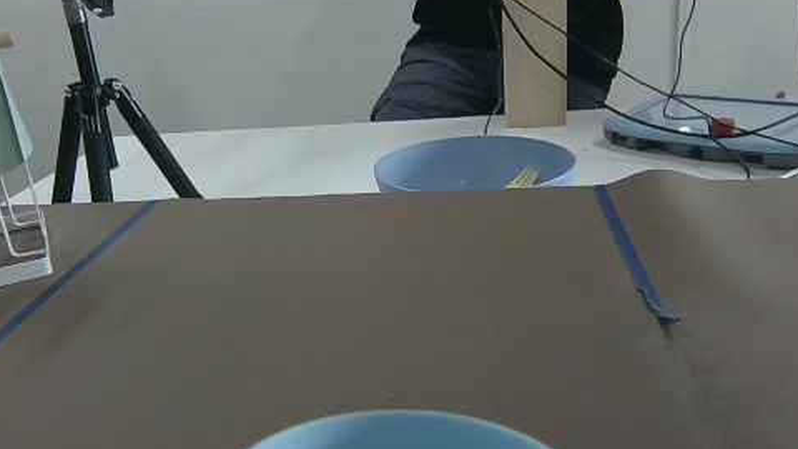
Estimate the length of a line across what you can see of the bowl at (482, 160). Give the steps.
Physical size ≈ 19.6 cm
Edges: (374, 166), (575, 159)
Apparent size = √((575 − 374)² + (166 − 159)²) = 201 px
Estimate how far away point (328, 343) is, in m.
0.445
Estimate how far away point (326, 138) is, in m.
1.282
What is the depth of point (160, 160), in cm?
94.1
